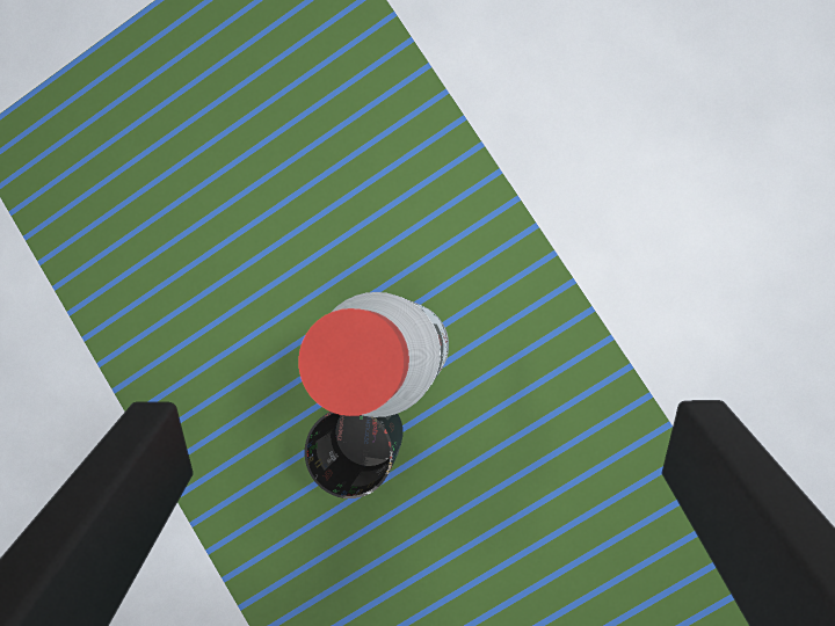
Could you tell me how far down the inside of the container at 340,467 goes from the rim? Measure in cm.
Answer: 4.3
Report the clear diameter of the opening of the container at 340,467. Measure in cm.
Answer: 3.6
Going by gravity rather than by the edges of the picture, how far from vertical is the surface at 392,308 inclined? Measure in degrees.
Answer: 20
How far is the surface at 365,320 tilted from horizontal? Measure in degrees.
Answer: 0
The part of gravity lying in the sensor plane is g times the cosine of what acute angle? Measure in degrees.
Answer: 84
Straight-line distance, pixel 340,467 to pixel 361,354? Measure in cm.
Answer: 12.8
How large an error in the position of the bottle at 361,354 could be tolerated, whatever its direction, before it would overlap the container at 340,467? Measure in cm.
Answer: 0.7
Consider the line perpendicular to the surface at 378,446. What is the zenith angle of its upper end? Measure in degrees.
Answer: 0
